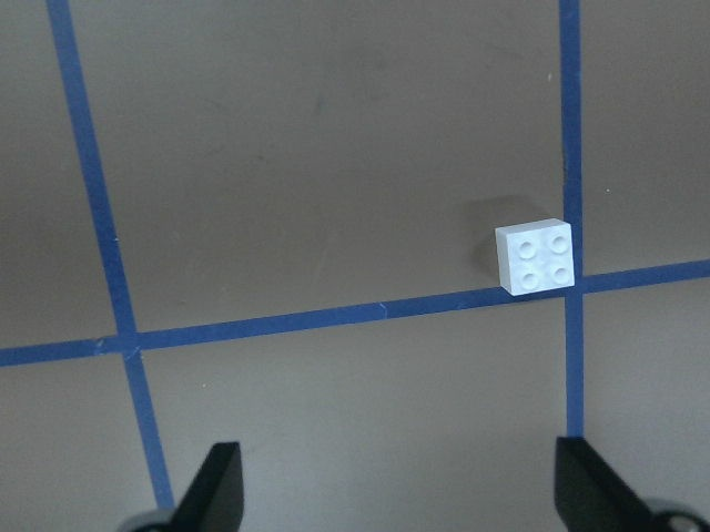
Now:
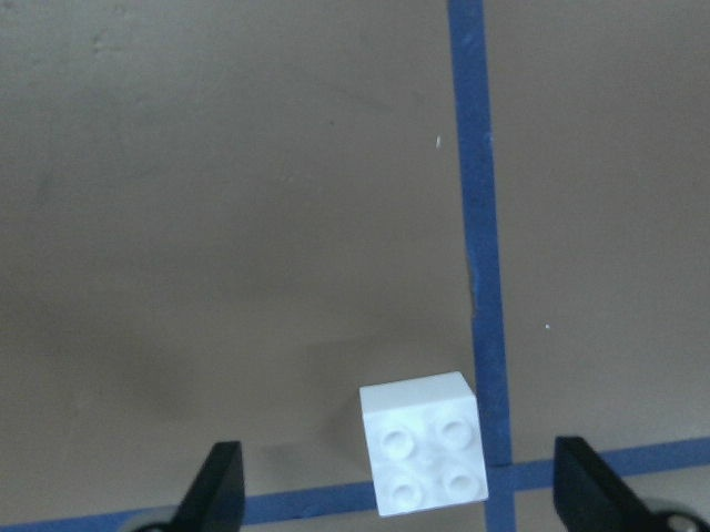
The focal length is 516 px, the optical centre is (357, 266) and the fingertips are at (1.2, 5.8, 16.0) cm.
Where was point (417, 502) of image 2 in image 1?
[535, 285]
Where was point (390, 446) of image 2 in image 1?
[522, 251]
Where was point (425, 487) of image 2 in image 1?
[539, 277]
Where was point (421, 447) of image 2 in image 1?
[538, 253]
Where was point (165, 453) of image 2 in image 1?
[375, 269]
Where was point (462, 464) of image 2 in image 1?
[561, 263]
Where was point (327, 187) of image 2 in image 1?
[483, 106]
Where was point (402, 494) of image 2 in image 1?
[527, 280]
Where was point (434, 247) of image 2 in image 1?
[543, 142]
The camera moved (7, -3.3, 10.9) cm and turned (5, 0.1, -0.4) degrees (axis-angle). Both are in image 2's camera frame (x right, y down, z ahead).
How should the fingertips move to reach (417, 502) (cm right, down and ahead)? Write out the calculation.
In image 1: (535, 285)
Lens distortion: small
Corrected for the turn = (535, 285) rotated by (-5, -0.1, 0.4) degrees = (535, 332)
Parallax in y = 332 - 502 = -170 px
Pixels from centre = 332 - 266 = 66 px
Depth = (focal length * move down - pixels from centre * move ahead) / parallax = (516 * (-3.3) - 66 * 10.9) / (-170) = (-1702.8 - 719.4) / (-170) = -2422.2 / (-170) = 14.2 cm
Right of the camera = (x - centre x) * depth / focal length = (417 - 357) * 14.2 / 516 = 1.7 cm
Down from the camera = (y - centre y) * depth / focal length = (502 - 266) * 14.2 / 516 = 6.5 cm
Offset = (right, down, depth) - fingertips = (1.7, 6.5, 14.2) - (1.2, 5.8, 16.0) = (0.5, 0.7, -1.8) cm
Is that point where the fingertips would close? yes
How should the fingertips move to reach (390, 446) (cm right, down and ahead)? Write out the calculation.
In image 1: (522, 251)
Lens distortion: small
Corrected for the turn = (522, 251) rotated by (-5, -0.1, 0.4) degrees = (521, 297)
Parallax in y = 297 - 446 = -149 px
Pixels from centre = 297 - 266 = 31 px
Depth = (focal length * move down - pixels from centre * move ahead) / parallax = (516 * (-3.3) - 31 * 10.9) / (-149) = (-1702.8 - 337.9) / (-149) = -2040.7 / (-149) = 13.7 cm
Right of the camera = (x - centre x) * depth / focal length = (390 - 357) * 13.7 / 516 = 0.9 cm
Down from the camera = (y - centre y) * depth / focal length = (446 - 266) * 13.7 / 516 = 4.8 cm
Offset = (right, down, depth) - fingertips = (0.9, 4.8, 13.7) - (1.2, 5.8, 16.0) = (-0.3, -1.0, -2.3) cm
Is that point where the fingertips would close? maybe
